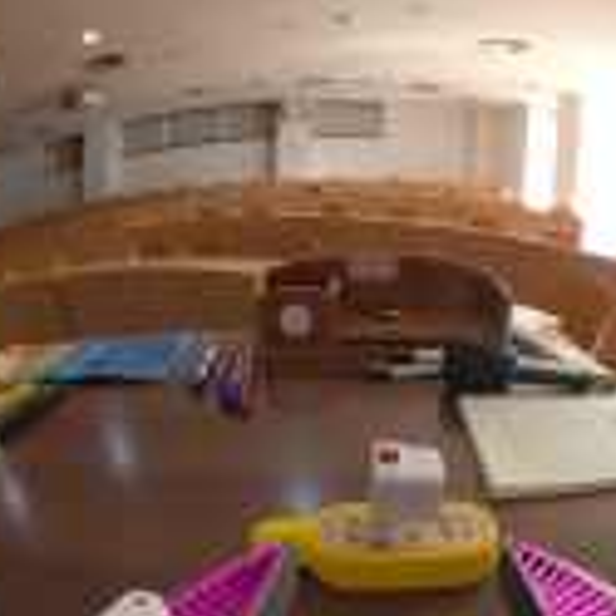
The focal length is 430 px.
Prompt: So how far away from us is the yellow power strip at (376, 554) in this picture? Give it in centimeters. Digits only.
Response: 25.2

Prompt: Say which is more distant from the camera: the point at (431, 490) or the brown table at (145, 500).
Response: brown table at (145, 500)

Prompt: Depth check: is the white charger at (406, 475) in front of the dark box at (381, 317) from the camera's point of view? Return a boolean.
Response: true

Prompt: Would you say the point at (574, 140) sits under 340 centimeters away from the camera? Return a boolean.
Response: false

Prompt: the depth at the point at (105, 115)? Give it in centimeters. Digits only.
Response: 545.0

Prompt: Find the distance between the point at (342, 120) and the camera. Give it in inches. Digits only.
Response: 264.6

